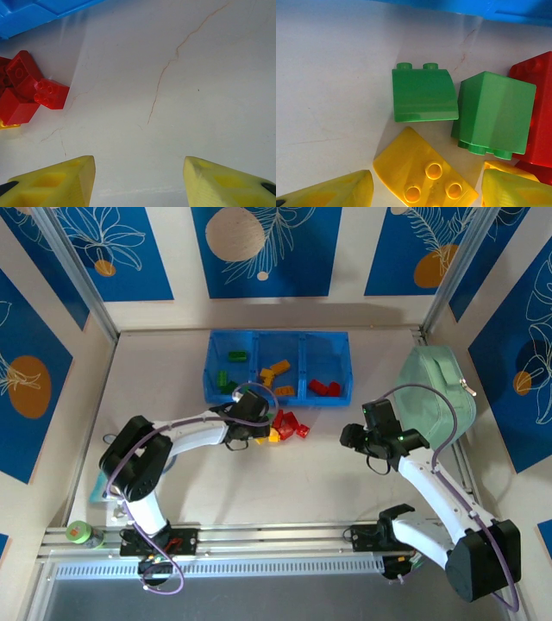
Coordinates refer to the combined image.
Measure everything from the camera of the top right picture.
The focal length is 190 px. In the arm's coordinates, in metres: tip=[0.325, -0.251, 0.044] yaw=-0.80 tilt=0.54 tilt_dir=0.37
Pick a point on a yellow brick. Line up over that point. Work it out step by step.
Yellow brick: at (424, 179)
Going straight down, the gripper lands at: (424, 175)
Error right in the image ≈ -0.001 m
Error up in the image ≈ -0.002 m
Image right, in the arm's axes = (cos(yaw), sin(yaw)) = (cos(-0.80), sin(-0.80)) = (0.697, -0.717)
Image up, in the arm's axes = (-sin(yaw), cos(yaw)) = (0.717, 0.697)
Move = error right * image right + error up * image up = -0.001 * (0.697, -0.717) + (-0.002) * (0.717, 0.697) = (-0.002, -0.001) m
Target = tip + move = (0.325, -0.251) + (-0.002, -0.001) = (0.323, -0.252) m
Distance to move = sqrt((-0.002)^2 + (-0.001)^2) = 0.002 m
Lined up before moving (within 0.02 m)? 0.002 < 0.02, so yes
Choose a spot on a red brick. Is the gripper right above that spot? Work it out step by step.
Red brick: at (547, 110)
Going straight down, the gripper lands at: (424, 175)
Error right in the image ≈ 0.067 m
Error up in the image ≈ 0.034 m
Image right, in the arm's axes = (cos(yaw), sin(yaw)) = (cos(-0.80), sin(-0.80)) = (0.697, -0.717)
Image up, in the arm's axes = (-sin(yaw), cos(yaw)) = (0.717, 0.697)
Move = error right * image right + error up * image up = 0.067 * (0.697, -0.717) + 0.034 * (0.717, 0.697) = (0.071, -0.024) m
Target = tip + move = (0.325, -0.251) + (0.071, -0.024) = (0.396, -0.275) m
Distance to move = sqrt(0.071^2 + (-0.024)^2) = 0.075 m
Lined up (within 0.02 m)? 0.075 >= 0.02, so no
